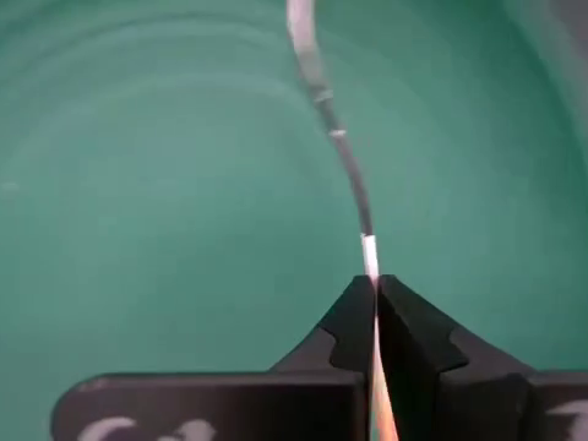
Depth of point [246, 290] from the viewer?
About 15.3cm.
Depth of point [324, 311] from the viewer?
About 15.6cm.
Depth of the fork at [332, 123] from the viewer?
About 15.1cm.
Depth of point [5, 123] from the viewer?
About 14.3cm.
Depth of point [232, 321] from the viewer?
About 15.3cm.
Depth of point [97, 278] from the viewer?
About 14.9cm.
Range to point [434, 283]?
About 15.8cm.
Can you tell how far point [223, 241] is from the camera?
About 15.1cm.
